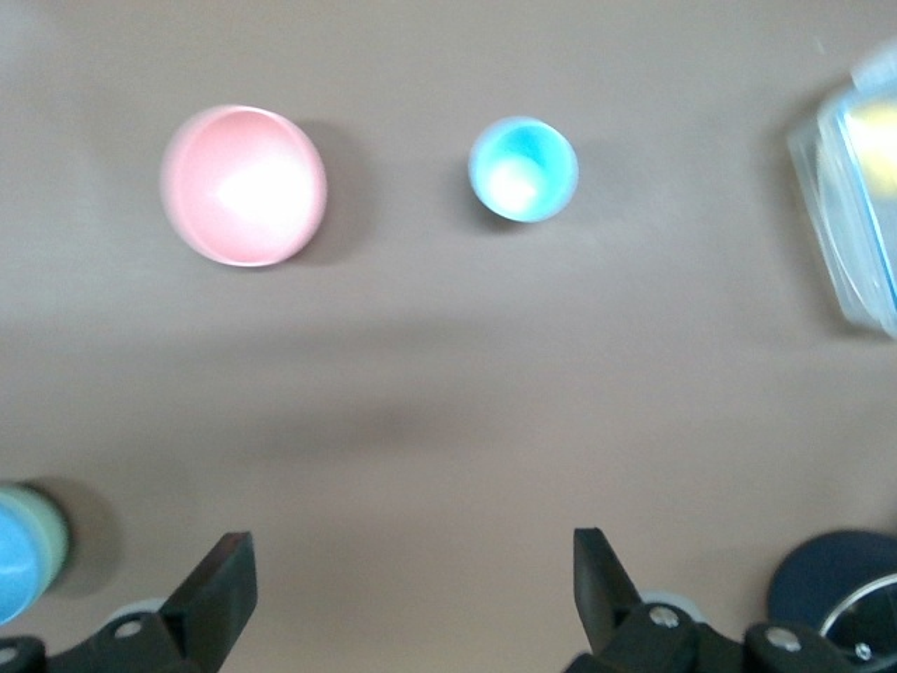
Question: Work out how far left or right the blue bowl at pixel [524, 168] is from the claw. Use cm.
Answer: Right: 8.0 centimeters.

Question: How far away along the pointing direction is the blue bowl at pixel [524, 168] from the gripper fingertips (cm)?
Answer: 34.9 centimeters.

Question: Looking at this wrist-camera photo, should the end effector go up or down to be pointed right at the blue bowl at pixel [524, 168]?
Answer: Up.

